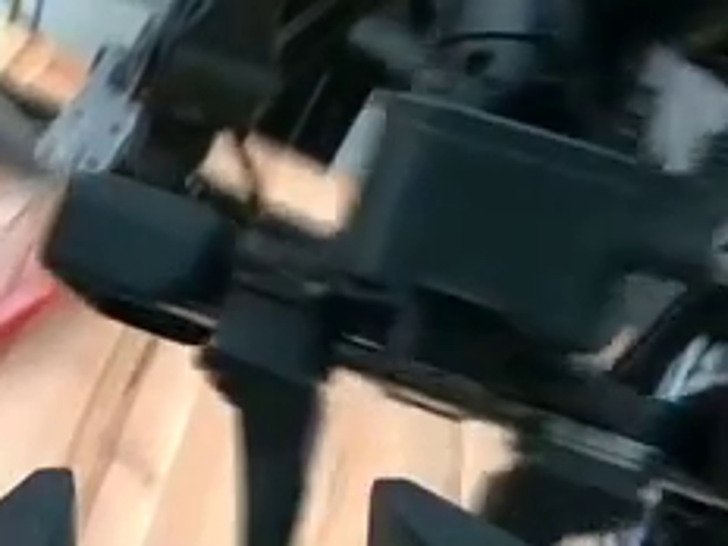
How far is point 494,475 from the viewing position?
229 millimetres

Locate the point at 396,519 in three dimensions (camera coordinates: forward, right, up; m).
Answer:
(0.097, 0.003, -0.023)

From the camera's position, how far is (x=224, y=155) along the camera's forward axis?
80.4cm

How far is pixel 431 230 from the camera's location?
183mm

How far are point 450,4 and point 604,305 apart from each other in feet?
0.329

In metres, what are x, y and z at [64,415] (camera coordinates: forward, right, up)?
(0.543, -0.166, -0.079)

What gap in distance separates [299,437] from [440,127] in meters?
0.081

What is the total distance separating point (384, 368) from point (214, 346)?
0.038 meters

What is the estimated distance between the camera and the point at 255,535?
22.8 cm

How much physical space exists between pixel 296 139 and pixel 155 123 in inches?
15.29

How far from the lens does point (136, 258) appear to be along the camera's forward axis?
0.223m

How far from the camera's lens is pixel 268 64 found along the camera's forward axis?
613 millimetres

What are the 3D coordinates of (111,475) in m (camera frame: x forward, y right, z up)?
(0.530, -0.136, -0.109)

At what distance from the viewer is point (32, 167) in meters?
0.660

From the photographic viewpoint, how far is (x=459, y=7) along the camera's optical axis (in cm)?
24.9

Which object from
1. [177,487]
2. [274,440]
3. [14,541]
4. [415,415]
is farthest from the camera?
[415,415]

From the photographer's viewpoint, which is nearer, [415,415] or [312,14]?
[415,415]

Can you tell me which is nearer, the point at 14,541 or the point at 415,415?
the point at 14,541

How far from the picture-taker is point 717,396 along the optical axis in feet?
0.758

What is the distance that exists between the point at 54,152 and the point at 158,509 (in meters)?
0.271

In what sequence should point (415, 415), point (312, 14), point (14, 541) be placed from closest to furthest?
point (14, 541) < point (415, 415) < point (312, 14)
